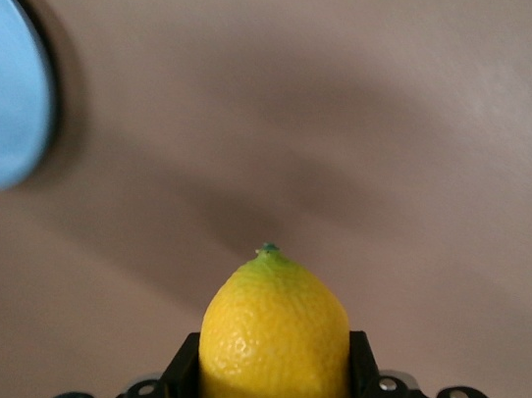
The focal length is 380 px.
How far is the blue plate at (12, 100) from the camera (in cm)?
32.8
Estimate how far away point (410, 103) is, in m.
0.26
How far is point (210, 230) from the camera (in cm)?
32.5
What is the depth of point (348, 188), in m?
0.28
